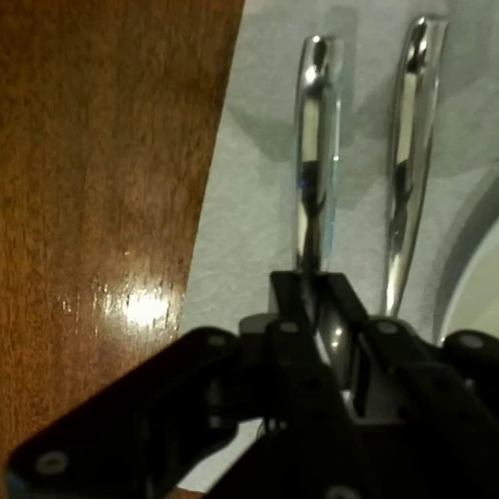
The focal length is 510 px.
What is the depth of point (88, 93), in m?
0.22
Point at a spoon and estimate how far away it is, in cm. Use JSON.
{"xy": [413, 139], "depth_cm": 21.1}
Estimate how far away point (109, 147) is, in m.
0.22
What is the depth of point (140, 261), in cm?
23.8
